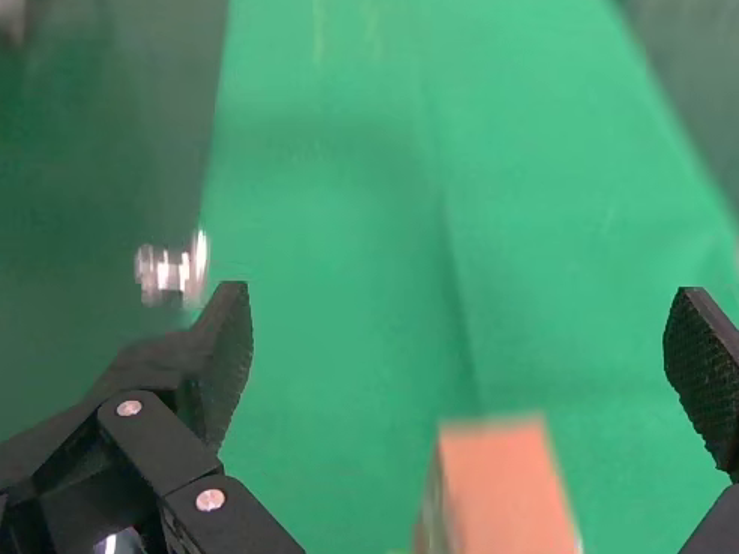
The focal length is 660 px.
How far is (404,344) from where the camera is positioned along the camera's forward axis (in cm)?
61.9

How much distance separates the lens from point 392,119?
821 millimetres

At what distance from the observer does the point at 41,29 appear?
1943 mm

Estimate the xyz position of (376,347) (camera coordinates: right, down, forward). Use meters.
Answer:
(0.008, 0.066, 0.619)

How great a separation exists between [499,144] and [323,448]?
427mm

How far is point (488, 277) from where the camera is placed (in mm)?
664

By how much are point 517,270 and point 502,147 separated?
0.622ft

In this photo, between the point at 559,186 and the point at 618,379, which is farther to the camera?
the point at 559,186

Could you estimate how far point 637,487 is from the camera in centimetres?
52.3

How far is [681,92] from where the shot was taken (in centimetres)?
172.4

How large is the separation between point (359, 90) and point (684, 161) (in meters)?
0.42

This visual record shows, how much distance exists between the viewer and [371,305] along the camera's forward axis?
2.128 ft

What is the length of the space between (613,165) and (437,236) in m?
0.24

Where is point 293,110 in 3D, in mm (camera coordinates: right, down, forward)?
(-94, -212, 839)

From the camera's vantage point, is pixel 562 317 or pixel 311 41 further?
pixel 311 41

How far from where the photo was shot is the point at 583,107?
828 millimetres

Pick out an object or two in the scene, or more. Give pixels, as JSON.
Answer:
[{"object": "box", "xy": [499, 499]}]

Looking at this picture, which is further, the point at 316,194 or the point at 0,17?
the point at 0,17
